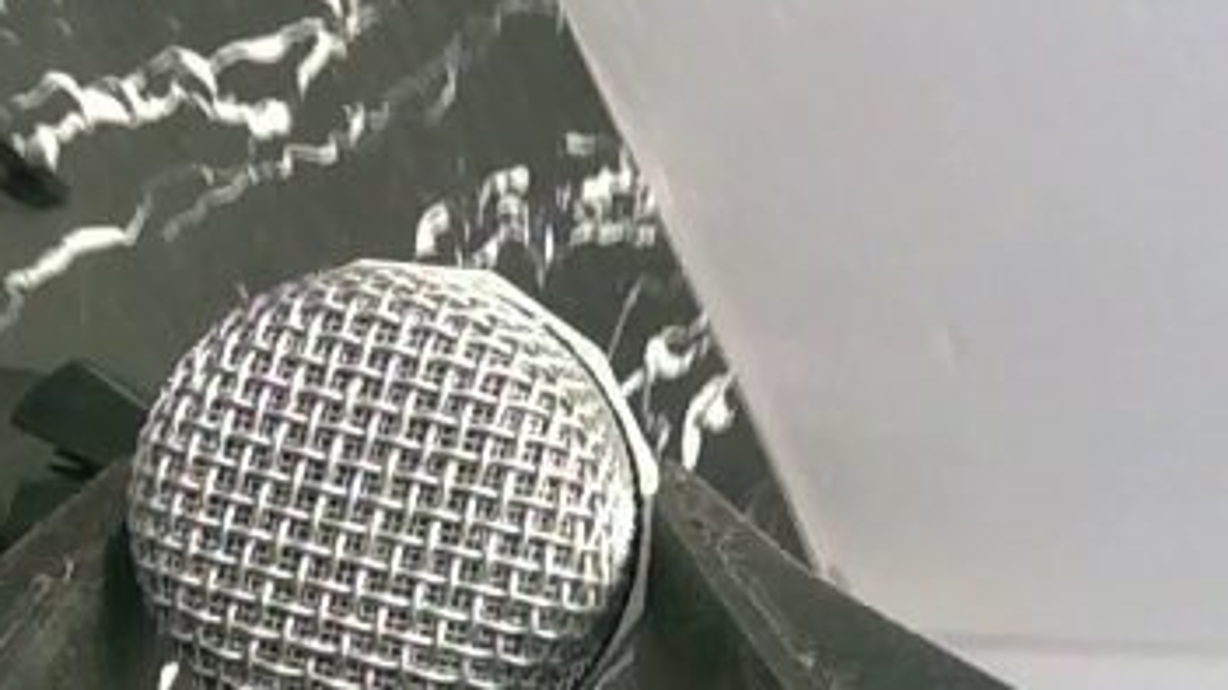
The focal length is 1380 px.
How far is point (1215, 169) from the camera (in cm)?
51.5
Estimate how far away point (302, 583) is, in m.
0.106
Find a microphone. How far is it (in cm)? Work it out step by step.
Pixel: (390, 474)
Endpoints: (131, 494), (643, 543)
Apparent size = sqrt((643 - 131)^2 + (543 - 494)^2) = 514 px
Real size: about 4.9 cm
Depth = focal length * real size / apparent size = 1380 * 4.9 / 514 = 13.2 cm
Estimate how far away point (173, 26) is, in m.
0.518
